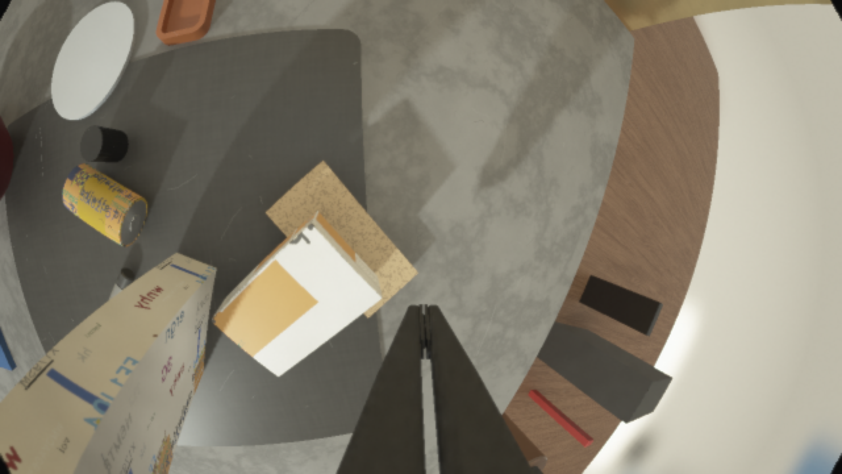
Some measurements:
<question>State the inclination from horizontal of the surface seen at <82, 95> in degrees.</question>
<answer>0</answer>
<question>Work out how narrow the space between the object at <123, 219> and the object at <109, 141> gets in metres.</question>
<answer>0.007</answer>
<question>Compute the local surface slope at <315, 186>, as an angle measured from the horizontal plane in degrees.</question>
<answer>0</answer>
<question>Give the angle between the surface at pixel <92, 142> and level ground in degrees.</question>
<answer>0</answer>
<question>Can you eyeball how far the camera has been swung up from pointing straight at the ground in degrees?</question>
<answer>24</answer>
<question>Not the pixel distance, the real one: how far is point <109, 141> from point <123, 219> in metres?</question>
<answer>0.050</answer>
